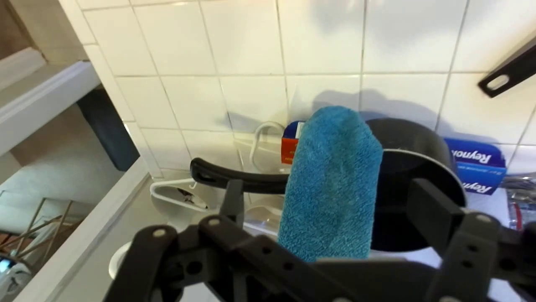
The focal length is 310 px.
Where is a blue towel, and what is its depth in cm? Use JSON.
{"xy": [330, 193], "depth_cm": 29.3}
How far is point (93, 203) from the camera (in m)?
3.165
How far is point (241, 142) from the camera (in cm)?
59.7
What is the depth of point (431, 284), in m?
0.076
